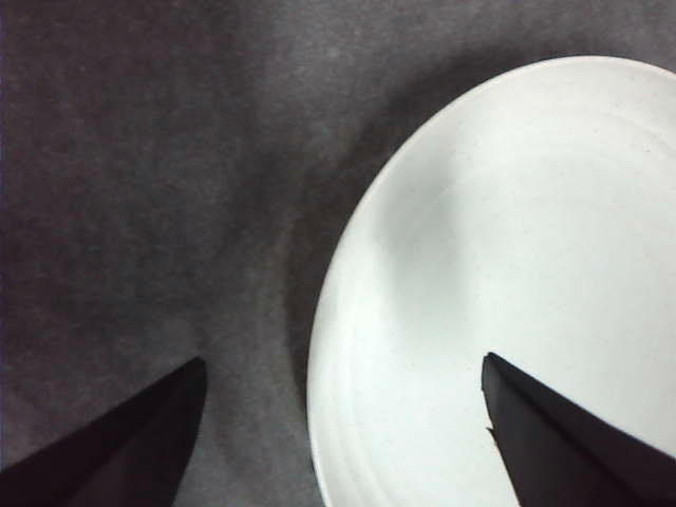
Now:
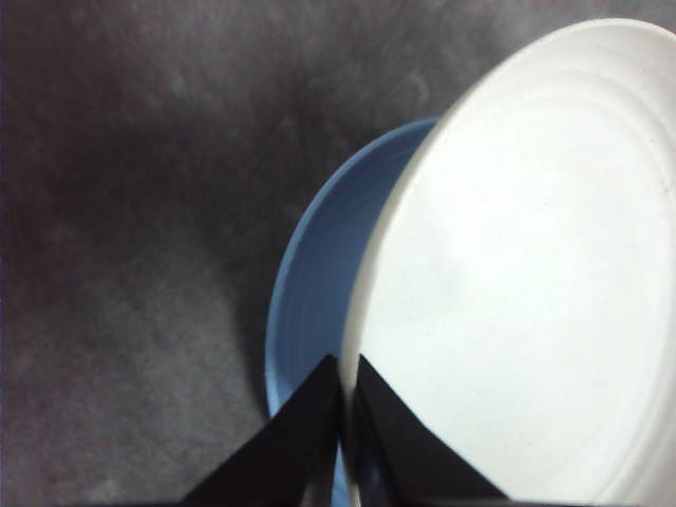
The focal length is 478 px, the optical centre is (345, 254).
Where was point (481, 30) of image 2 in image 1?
out of view
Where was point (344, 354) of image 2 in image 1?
moved
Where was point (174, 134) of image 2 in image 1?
out of view
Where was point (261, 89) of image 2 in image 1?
out of view
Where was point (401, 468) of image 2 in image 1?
on the gripper
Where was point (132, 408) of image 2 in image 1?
out of view
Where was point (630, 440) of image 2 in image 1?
out of view
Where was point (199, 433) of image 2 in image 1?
out of view
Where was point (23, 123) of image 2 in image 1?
out of view
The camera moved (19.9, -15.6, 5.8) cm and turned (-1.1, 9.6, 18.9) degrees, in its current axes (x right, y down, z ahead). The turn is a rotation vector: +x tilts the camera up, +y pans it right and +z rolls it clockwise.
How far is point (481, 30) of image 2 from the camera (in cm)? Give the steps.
In image 1: out of view, so can't triangulate
Depth ≈ 24.9 cm
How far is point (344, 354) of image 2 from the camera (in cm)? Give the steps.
In image 1: it moved, so can't triangulate
Depth ≈ 10.4 cm
